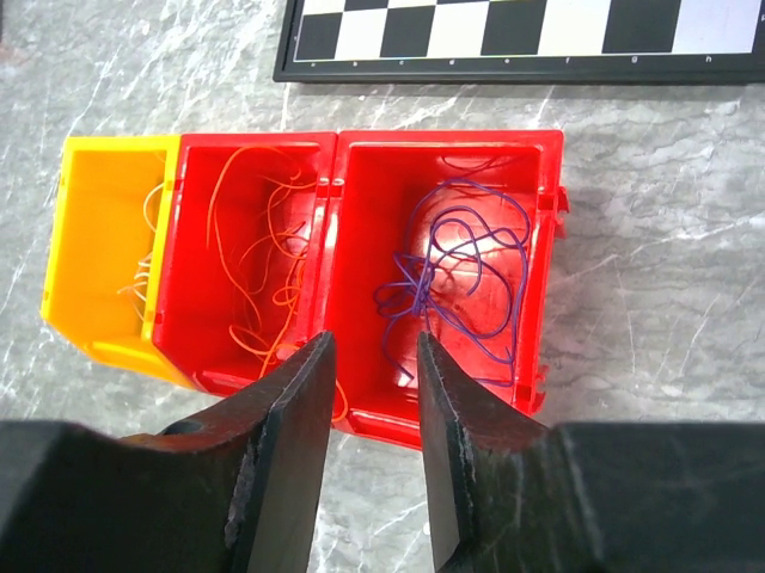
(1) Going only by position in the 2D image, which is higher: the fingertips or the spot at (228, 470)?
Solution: The fingertips
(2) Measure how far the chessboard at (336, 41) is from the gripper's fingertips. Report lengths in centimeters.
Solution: About 27.3 centimeters
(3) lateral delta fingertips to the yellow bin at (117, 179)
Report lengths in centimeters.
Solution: Left by 22.5 centimeters
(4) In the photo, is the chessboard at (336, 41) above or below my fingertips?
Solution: Above
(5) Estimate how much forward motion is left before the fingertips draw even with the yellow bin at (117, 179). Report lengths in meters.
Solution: About 0.231 meters
